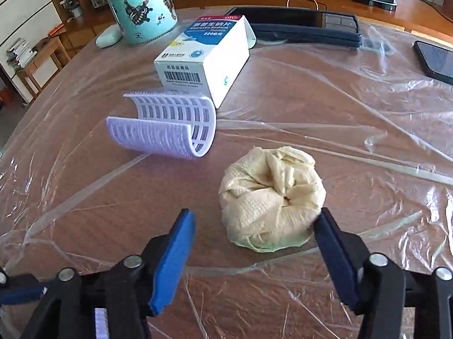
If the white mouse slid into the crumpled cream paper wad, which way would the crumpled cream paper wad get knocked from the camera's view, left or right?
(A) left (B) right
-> (B) right
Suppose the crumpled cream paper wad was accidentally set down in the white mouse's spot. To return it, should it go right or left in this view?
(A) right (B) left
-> (A) right
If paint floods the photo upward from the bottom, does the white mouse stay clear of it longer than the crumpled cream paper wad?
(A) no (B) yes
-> (B) yes
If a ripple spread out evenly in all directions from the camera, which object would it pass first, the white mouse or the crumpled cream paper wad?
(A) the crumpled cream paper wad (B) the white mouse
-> (A) the crumpled cream paper wad
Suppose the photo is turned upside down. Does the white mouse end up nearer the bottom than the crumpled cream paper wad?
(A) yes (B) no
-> (A) yes
